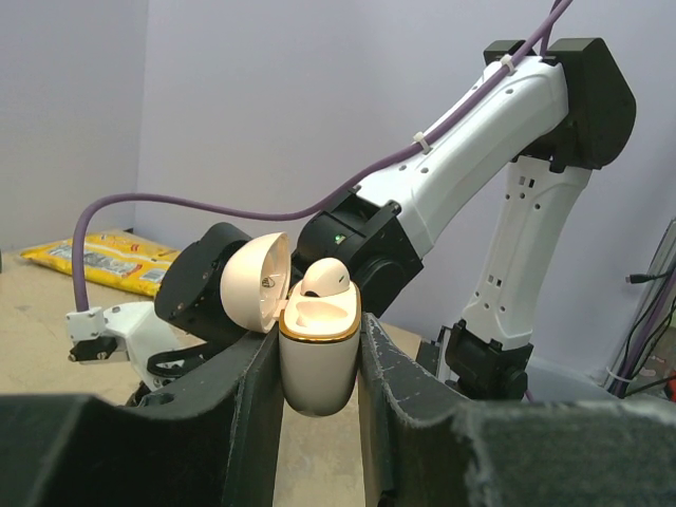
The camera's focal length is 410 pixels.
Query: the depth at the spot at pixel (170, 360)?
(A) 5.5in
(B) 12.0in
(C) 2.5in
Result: (B)
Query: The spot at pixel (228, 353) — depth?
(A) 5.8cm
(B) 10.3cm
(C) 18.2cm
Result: (B)
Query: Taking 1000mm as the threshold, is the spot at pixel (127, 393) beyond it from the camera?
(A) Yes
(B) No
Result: (B)
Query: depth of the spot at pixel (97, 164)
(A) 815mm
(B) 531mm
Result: (A)
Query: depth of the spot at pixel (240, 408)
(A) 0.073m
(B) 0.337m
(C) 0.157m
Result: (A)
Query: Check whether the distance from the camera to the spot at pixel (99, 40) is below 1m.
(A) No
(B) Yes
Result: (B)
